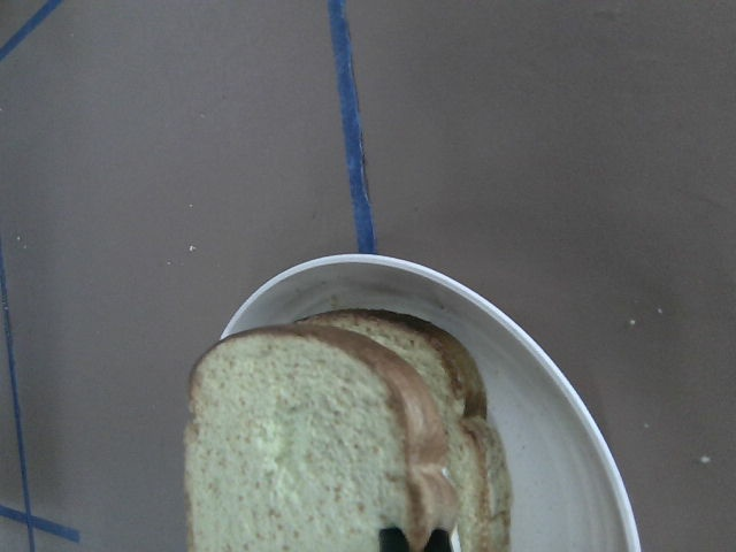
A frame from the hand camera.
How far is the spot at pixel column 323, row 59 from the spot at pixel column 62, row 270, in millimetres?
That's roughly 283 mm.
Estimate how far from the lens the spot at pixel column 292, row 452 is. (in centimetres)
Maybe 15.1 cm.
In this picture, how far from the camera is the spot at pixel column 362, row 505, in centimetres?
Roughly 14.0 cm from the viewpoint.
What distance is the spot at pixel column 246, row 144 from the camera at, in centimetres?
Roughly 27.8 cm from the viewpoint.
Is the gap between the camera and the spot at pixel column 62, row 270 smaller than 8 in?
no
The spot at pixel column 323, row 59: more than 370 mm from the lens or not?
no
